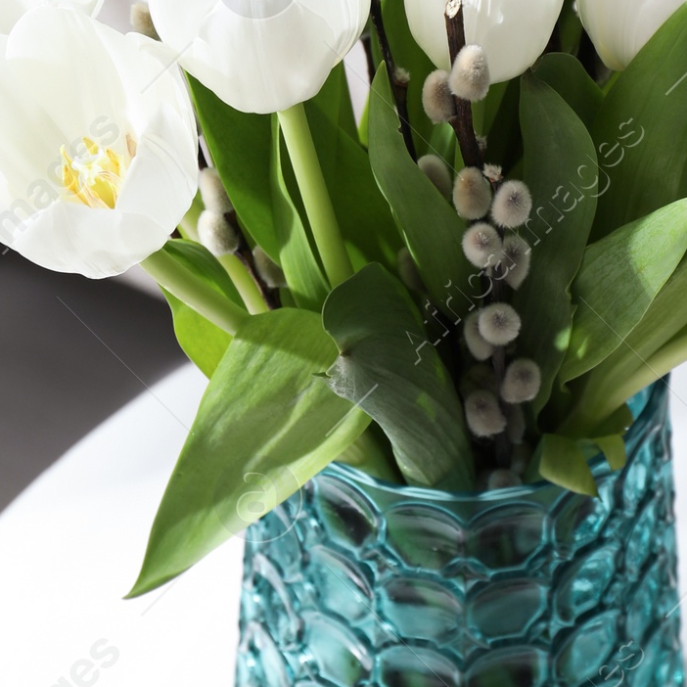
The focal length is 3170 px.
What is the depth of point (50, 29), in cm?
81.2
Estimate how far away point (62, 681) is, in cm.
112.8
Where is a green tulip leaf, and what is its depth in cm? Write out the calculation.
Position in the image: (552, 222)
Endpoints: (540, 408), (554, 91)
Span in the image = √((554 − 540)² + (408 − 91)²) = 317 px
Physical span ≈ 8.8 cm
Distance = focal length × physical span ÷ span in the image = 3170 × 8.8 ÷ 317 = 88.0 cm
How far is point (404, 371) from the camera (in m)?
0.878
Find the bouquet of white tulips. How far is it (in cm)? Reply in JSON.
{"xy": [468, 41], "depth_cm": 81.7}
